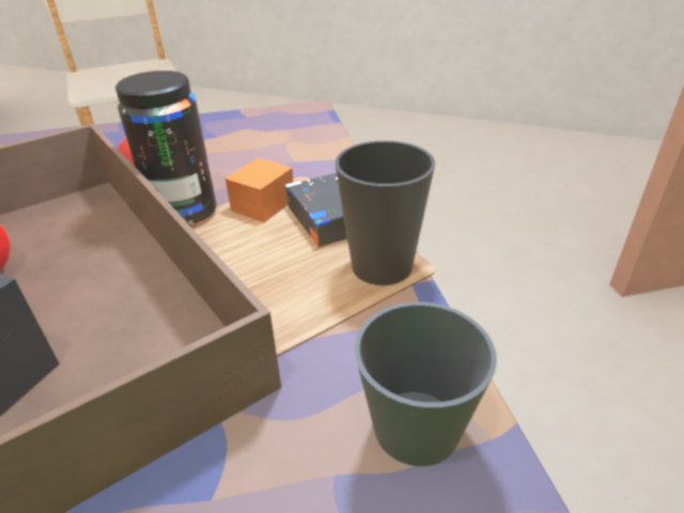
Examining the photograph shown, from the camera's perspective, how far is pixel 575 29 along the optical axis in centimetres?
246.5

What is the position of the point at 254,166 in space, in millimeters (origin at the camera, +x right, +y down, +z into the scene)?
(-95, -99, 564)

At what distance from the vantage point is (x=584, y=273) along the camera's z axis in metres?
1.783

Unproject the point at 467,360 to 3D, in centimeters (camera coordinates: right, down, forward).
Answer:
(7.9, 6.6, 32.6)

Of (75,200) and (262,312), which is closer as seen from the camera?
(262,312)

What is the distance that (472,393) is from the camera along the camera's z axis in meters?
0.274

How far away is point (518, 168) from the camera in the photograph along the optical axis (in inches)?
94.81

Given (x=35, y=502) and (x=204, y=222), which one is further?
(x=204, y=222)

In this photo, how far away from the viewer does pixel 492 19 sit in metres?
2.572

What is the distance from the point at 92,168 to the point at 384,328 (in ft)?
1.477

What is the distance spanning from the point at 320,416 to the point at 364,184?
0.561 feet

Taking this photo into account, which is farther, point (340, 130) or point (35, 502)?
point (340, 130)

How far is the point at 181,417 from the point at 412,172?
0.883 feet

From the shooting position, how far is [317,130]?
2.436 ft

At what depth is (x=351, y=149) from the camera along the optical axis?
439mm

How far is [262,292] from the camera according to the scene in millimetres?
457

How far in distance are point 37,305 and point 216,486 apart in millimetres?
252
